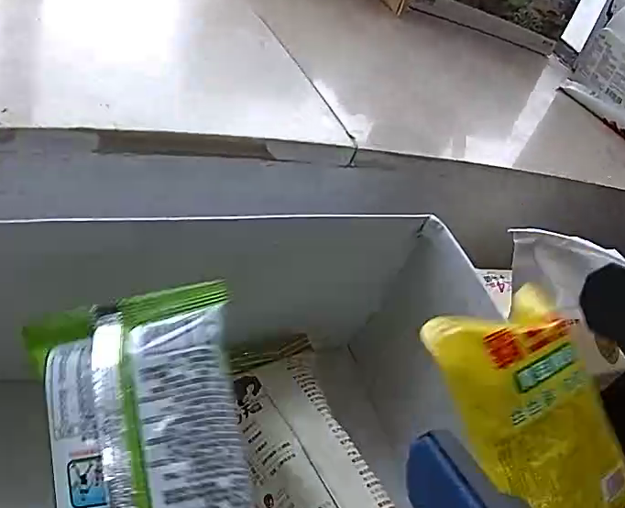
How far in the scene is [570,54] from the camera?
30.20 inches

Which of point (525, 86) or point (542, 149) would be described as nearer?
point (542, 149)

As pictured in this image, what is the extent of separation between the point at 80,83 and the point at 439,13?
49.9 cm

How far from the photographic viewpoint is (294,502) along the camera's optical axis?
247mm

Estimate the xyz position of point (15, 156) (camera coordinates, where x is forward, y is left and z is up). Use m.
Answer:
(0.230, 0.135, 0.047)

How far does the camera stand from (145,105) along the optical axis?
0.884 feet

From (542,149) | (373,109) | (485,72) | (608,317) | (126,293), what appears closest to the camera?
(608,317)

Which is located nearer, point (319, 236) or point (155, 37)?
point (319, 236)

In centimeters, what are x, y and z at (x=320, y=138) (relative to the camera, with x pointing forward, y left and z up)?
(30.7, -0.6, 6.3)

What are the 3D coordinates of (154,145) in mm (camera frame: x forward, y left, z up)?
(260, 75, 53)

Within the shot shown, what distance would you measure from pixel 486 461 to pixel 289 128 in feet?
0.650

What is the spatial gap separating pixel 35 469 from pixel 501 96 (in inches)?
19.03

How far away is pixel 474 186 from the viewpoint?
1.243ft

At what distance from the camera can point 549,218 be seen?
44.4 cm

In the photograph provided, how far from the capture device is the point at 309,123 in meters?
0.314

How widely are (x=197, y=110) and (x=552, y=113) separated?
40.9cm

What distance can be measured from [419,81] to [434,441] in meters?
0.377

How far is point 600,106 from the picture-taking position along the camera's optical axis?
0.616 metres

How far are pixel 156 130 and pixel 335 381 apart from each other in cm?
19.0

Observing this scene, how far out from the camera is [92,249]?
0.731 feet

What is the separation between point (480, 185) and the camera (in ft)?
1.249

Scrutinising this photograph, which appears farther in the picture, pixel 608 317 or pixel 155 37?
pixel 155 37

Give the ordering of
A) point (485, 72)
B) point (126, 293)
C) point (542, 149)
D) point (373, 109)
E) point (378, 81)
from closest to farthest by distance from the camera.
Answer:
point (126, 293) → point (373, 109) → point (378, 81) → point (542, 149) → point (485, 72)
